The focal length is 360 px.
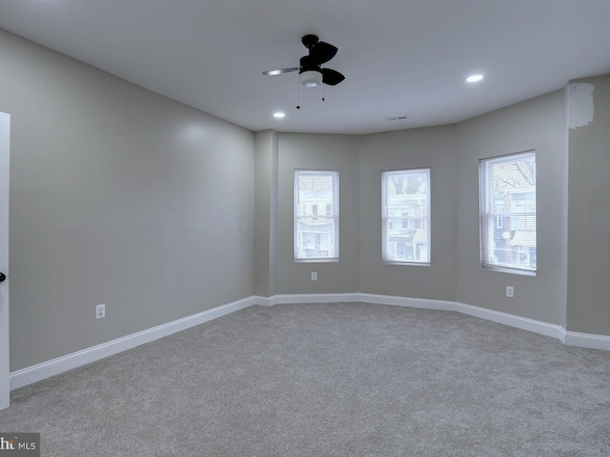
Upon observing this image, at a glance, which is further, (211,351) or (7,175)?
(211,351)

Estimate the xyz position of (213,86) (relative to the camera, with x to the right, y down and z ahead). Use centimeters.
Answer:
(-95, -147, 372)

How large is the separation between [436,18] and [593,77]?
224 cm

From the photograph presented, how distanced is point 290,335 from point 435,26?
10.5 ft

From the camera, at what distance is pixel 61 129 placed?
301cm

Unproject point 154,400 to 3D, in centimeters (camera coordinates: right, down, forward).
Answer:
(-107, 122, 252)

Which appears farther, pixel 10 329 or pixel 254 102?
pixel 254 102

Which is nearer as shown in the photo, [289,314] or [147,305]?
[147,305]

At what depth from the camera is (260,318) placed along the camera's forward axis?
4728mm

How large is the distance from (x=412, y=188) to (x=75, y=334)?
461 centimetres

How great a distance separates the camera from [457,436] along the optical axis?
2133mm

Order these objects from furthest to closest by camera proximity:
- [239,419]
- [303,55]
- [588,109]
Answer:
[588,109] > [303,55] > [239,419]

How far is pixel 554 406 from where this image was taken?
2.50m

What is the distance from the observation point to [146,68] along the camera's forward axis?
3281mm

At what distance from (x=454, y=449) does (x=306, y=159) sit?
14.3 ft

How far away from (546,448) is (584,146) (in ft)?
9.87

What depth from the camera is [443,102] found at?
426 cm

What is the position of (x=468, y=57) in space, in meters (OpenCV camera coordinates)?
(1.41, -1.48, 3.13)

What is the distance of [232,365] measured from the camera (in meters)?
3.16

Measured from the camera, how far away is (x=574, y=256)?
12.2 ft

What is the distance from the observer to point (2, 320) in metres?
2.41

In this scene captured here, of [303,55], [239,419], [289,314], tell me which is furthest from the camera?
[289,314]

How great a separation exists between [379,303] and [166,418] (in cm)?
389
